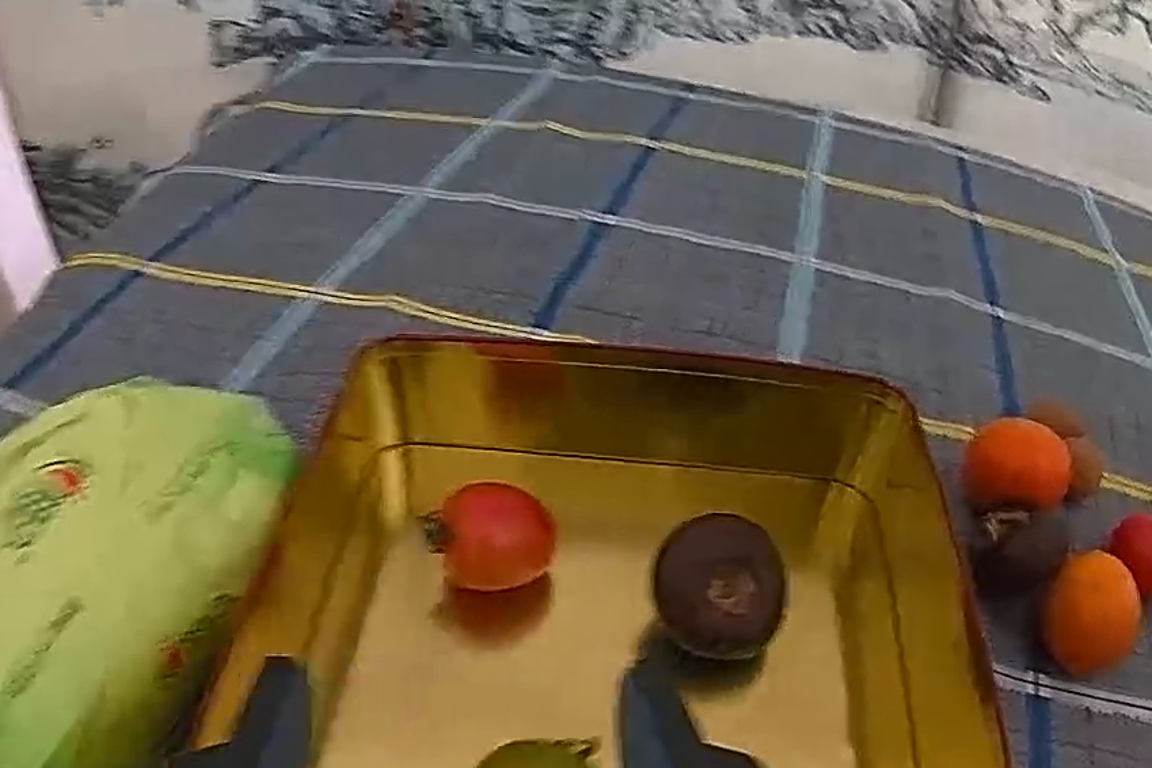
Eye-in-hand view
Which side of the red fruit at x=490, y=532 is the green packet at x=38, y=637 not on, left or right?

Right

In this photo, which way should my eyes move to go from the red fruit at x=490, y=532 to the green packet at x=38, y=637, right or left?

Left

